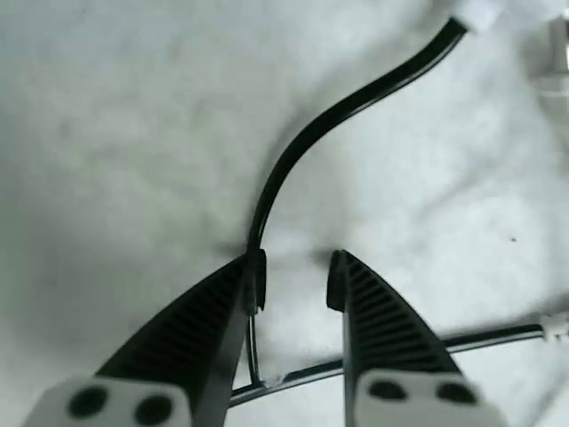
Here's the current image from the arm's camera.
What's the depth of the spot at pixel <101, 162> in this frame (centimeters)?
11.9 cm

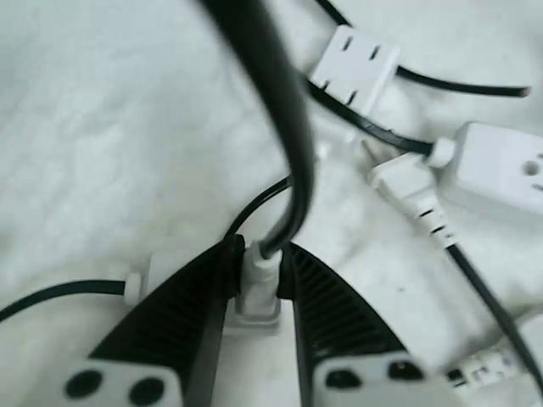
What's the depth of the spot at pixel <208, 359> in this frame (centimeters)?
9.4 cm

